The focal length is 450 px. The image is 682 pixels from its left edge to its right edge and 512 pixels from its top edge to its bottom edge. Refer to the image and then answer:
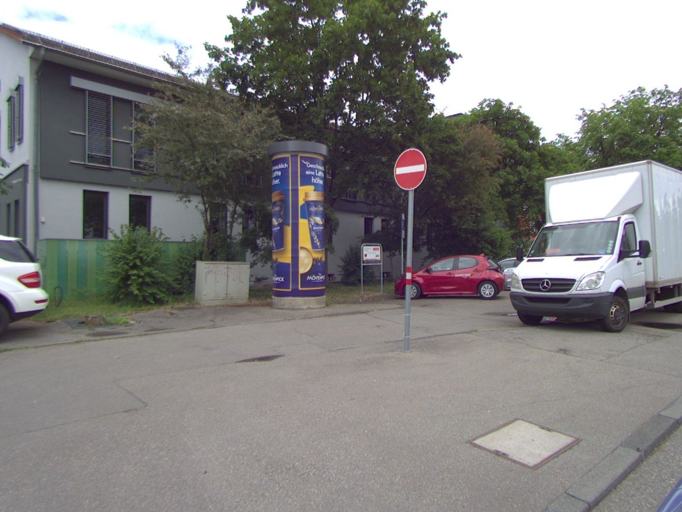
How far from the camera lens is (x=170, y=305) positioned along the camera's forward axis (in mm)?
11552

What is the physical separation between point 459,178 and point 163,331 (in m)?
14.1

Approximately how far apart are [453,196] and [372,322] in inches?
430

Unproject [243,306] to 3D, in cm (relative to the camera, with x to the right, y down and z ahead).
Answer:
(-248, 124, 1143)

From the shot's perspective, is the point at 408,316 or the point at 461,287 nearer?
the point at 408,316

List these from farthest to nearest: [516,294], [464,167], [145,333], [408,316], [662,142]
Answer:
[662,142], [464,167], [408,316], [516,294], [145,333]

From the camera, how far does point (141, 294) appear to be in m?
11.6

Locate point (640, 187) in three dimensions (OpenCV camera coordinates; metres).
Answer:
(6.34, -1.39, 9.36)

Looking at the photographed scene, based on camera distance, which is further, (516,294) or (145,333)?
(516,294)

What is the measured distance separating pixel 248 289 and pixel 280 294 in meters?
5.00

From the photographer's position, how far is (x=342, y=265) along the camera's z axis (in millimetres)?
20520

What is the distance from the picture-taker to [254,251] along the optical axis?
16.3 m

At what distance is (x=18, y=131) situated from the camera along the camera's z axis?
1474 cm

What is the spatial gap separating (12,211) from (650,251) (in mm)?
18883

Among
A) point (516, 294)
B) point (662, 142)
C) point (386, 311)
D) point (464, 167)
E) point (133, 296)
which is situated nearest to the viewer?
point (516, 294)

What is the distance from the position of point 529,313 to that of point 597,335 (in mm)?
1890

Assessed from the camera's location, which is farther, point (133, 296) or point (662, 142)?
point (662, 142)

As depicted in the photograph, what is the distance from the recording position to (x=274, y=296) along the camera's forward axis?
1171cm

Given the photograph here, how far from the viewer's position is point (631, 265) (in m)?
8.75

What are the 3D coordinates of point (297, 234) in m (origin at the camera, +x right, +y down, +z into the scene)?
(-1.10, -0.52, 11.37)

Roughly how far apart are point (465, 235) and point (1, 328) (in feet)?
59.9

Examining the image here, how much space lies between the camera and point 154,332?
848 cm

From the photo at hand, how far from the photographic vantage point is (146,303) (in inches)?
463
